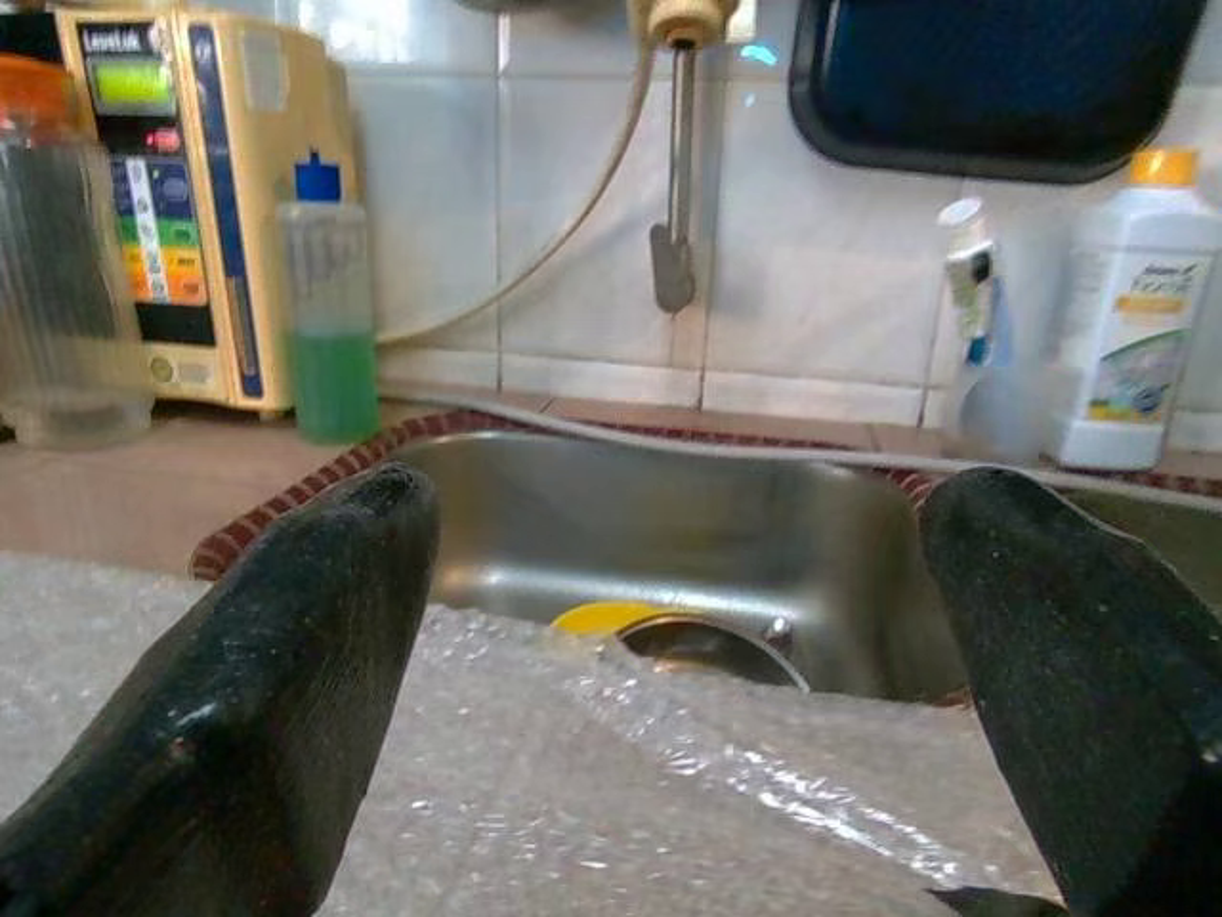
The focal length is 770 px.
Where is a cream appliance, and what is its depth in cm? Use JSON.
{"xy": [205, 104], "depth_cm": 51.0}
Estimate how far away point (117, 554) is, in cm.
40.2
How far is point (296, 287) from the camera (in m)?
0.535
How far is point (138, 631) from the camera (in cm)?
30.3
